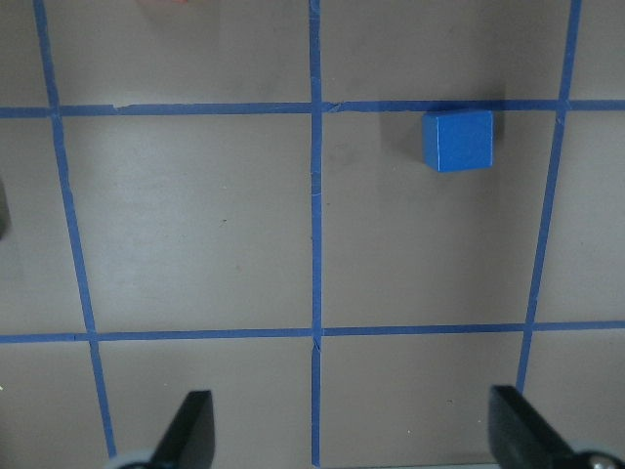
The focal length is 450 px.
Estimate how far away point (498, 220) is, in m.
0.47
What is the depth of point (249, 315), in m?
0.49
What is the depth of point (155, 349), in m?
0.50
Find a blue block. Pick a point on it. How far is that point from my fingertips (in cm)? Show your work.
Where the fingertips would meet: at (347, 398), depth ≈ 16.0 cm
Blue block: at (456, 136), depth ≈ 39.1 cm
Ahead = object depth − fingertip depth = 39.1 − 16.0 = 23.1 cm
Right of the fingertips ≈ 11.0 cm
Down from the fingertips ≈ -14.2 cm
Total distance = √(ahead² + right² + down²) = √(23.1² + 11.0² + (-14.2)²) = 29.3 cm
